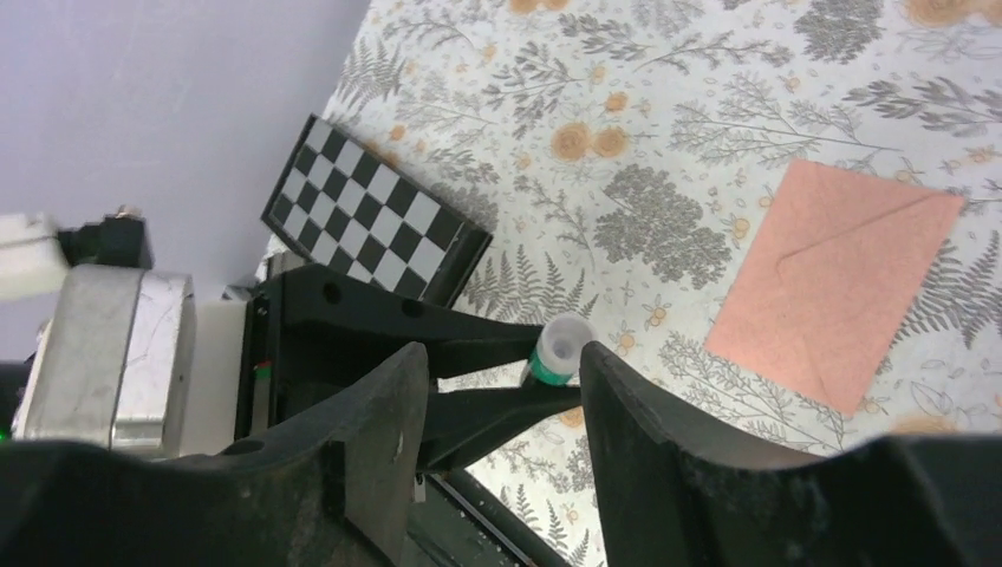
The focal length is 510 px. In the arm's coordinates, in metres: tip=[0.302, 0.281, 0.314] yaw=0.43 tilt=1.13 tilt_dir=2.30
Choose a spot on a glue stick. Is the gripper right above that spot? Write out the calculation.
Glue stick: at (568, 331)
Where the gripper would land: (553, 355)
Gap right in the image ≈ 0.004 m
Gap up in the image ≈ 0.008 m
Image right, in the arm's axes = (cos(yaw), sin(yaw)) = (cos(0.43), sin(0.43)) = (0.909, 0.417)
Image up, in the arm's axes = (-sin(yaw), cos(yaw)) = (-0.417, 0.909)
Move = gap right × image right + gap up × image up = 0.004 × (0.909, 0.417) + 0.008 × (-0.417, 0.909) = (0.000, 0.009) m
New position = tip + move = (0.302, 0.281) + (0.000, 0.009) = (0.302, 0.290) m
Length of the move = √(0.000² + 0.009²) = 0.009 m
Lined up (within 0.02 m)? 0.009 < 0.02, so yes
